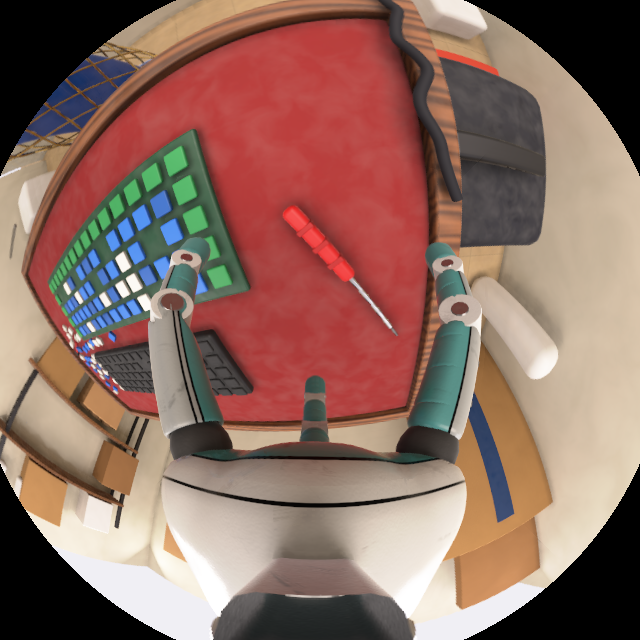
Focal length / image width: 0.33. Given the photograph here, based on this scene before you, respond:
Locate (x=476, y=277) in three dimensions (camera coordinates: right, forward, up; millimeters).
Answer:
(1012, 1088, 275)

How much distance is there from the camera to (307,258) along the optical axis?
0.950 ft

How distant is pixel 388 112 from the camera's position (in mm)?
158

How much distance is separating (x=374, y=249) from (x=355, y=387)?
0.336 metres

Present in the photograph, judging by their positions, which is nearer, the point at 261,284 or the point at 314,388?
the point at 314,388

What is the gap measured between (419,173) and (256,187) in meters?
0.212

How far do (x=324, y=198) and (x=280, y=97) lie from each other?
15.2 centimetres

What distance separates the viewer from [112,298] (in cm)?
29.6

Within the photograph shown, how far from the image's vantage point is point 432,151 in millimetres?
174

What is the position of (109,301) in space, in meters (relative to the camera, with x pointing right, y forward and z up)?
(-0.466, 0.301, 0.041)

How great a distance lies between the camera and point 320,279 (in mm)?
311

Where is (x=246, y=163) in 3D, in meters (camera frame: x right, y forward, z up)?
(-0.092, 0.203, 0.196)

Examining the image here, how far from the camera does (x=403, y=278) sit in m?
0.308

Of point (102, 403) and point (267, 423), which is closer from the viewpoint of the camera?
point (267, 423)

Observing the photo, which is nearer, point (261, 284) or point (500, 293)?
point (261, 284)

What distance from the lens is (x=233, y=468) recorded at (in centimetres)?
2.8

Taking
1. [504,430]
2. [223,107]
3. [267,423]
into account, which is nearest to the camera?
[223,107]

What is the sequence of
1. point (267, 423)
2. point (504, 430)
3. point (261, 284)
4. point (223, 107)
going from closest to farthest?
point (223, 107), point (261, 284), point (267, 423), point (504, 430)

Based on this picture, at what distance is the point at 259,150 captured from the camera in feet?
0.634

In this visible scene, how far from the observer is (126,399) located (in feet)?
2.175

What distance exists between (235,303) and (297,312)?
107mm

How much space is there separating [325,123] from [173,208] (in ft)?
0.754

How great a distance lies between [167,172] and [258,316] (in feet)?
0.910
